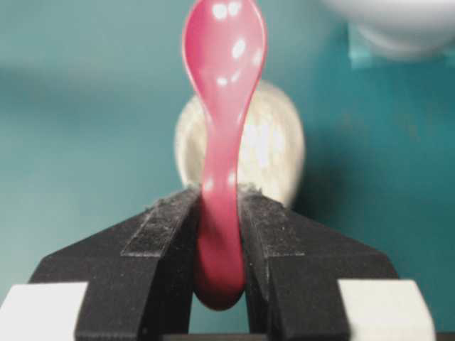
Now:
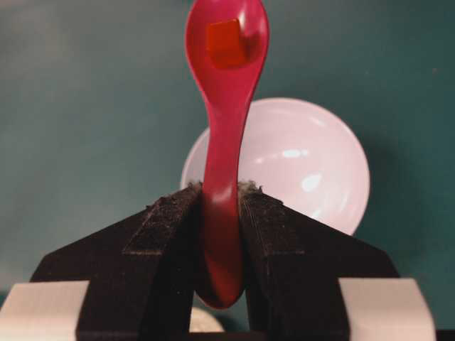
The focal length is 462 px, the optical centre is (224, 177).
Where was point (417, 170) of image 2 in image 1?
out of view
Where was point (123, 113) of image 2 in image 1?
out of view
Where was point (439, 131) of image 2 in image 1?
out of view
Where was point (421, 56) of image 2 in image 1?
out of view
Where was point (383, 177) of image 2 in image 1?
out of view
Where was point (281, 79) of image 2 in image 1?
out of view
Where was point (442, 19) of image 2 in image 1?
out of view
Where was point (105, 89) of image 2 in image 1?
out of view
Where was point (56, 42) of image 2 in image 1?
out of view
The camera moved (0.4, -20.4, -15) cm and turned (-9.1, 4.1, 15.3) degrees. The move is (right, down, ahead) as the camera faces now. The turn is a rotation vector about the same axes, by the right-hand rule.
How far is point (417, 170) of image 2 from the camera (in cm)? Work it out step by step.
Same point in image 1: out of view, so can't triangulate
Depth ~ 42.3 cm
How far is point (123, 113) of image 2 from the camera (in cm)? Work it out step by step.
Same point in image 1: out of view, so can't triangulate
Depth ~ 53.7 cm
